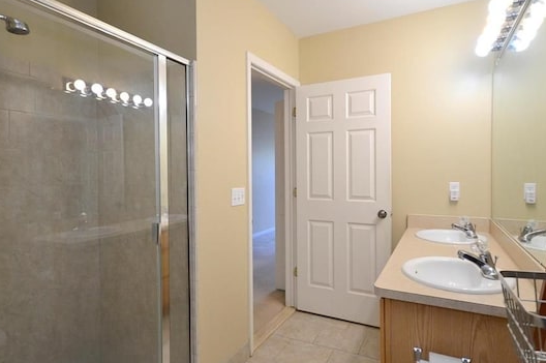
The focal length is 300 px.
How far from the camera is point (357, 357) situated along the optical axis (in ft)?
6.79

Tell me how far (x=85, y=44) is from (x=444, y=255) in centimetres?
225

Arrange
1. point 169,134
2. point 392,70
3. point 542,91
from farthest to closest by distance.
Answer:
1. point 392,70
2. point 169,134
3. point 542,91

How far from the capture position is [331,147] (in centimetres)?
256

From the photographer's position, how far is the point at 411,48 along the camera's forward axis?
240cm

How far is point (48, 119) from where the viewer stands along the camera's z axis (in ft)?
5.58

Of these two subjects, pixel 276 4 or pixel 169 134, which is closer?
pixel 169 134

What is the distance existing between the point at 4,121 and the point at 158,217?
91 centimetres

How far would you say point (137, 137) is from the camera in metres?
1.74

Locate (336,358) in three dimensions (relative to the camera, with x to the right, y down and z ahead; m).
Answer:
(0.42, 1.18, 2.05)

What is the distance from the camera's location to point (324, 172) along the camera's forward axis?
260 centimetres

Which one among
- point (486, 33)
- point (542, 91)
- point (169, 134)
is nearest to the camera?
point (542, 91)

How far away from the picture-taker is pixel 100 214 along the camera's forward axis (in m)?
1.93

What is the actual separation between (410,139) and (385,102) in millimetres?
362

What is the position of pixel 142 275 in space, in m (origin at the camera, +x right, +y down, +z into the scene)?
(-0.75, 0.54, 1.74)

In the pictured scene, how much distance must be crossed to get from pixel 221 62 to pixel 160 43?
1.18 feet

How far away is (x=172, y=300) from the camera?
1.66 m

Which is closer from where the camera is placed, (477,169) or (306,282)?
(477,169)

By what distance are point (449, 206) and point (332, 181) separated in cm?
89

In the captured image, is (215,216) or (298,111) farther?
(298,111)

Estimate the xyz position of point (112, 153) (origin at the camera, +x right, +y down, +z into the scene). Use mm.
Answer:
(-996, -174, 1864)

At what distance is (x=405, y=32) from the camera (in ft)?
7.92

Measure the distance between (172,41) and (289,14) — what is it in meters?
1.10
